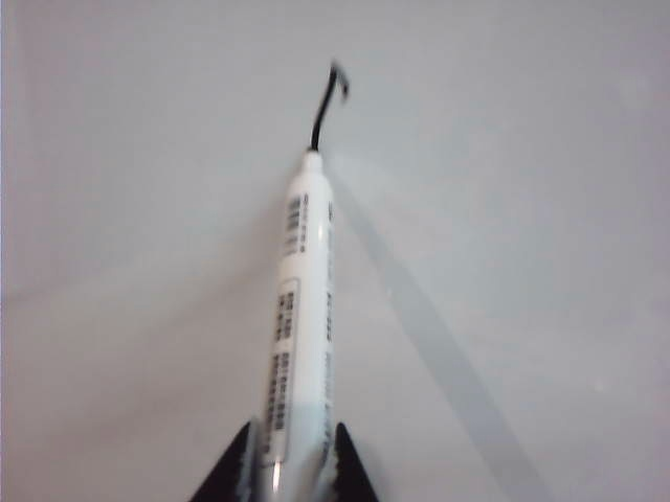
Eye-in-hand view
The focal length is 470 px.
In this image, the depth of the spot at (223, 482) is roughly 8.0 cm.
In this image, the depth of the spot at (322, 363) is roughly 11.4 cm.
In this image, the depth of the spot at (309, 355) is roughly 11.3 cm.
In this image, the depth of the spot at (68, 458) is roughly 29.4 cm.
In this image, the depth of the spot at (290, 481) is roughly 8.5 cm.
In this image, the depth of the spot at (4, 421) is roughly 31.6 cm.
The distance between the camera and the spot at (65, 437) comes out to 28.8 cm.
